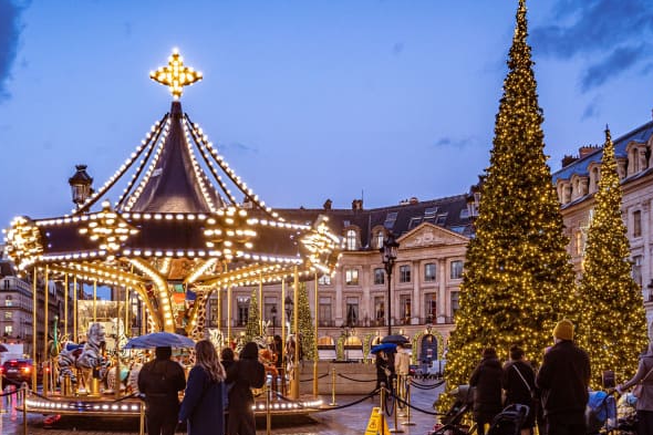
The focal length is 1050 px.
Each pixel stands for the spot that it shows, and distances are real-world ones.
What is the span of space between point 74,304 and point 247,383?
14.4m

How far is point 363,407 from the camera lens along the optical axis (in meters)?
29.5

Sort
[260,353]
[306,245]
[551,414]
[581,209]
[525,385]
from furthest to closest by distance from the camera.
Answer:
[581,209]
[260,353]
[306,245]
[525,385]
[551,414]

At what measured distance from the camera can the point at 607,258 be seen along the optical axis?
28946mm

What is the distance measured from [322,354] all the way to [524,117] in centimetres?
5573

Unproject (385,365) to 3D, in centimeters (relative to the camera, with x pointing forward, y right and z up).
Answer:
(3085, 175, -439)

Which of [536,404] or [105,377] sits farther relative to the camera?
[105,377]

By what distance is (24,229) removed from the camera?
69.9ft

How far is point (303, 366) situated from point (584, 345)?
937 inches

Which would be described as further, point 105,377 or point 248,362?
point 105,377

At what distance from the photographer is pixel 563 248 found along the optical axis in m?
19.0

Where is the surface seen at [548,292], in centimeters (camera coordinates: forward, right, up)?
(1828, 387, -131)

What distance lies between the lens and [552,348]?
10.9 metres

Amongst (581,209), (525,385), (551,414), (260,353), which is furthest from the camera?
(581,209)

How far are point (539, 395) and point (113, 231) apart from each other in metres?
9.22

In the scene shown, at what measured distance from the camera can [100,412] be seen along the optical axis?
20115 millimetres

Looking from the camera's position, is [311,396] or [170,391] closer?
[170,391]

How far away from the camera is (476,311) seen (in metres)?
18.5

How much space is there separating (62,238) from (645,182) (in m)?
45.7

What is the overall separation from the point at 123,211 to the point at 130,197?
305 centimetres

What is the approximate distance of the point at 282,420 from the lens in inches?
869

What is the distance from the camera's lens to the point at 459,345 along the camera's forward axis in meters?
18.9

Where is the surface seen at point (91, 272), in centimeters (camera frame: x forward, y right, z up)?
(2630, -595, -140)
